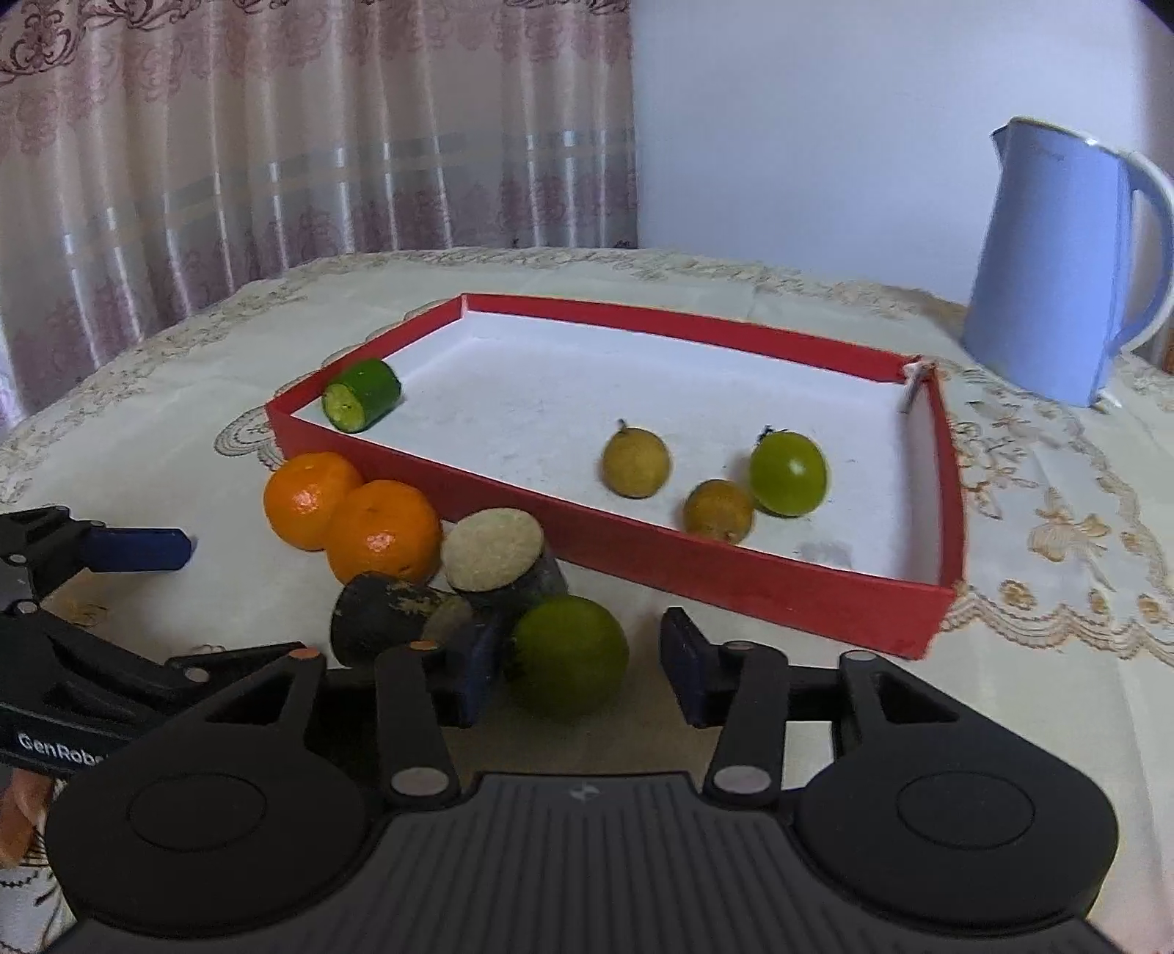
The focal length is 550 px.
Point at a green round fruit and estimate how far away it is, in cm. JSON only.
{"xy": [789, 468], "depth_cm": 20.6}
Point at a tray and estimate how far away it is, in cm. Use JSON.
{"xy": [515, 389], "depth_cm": 32.0}
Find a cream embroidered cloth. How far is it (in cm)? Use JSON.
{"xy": [169, 468], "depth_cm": 27.4}
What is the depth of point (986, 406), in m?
0.31
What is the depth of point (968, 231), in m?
0.76
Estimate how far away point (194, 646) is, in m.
0.17
